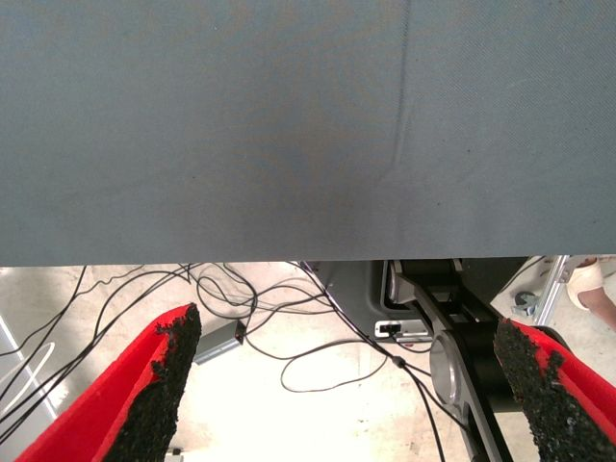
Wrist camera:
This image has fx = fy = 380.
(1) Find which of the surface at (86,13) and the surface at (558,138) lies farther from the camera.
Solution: That would be the surface at (558,138).
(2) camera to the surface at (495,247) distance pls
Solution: Roughly 0.264 m.
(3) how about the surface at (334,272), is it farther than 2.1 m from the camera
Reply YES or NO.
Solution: NO.
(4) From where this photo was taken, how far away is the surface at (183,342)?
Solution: About 0.084 m from the camera.
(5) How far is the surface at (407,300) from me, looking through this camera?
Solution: Estimated at 0.874 m.
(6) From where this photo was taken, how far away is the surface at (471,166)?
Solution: The depth is 0.234 m.
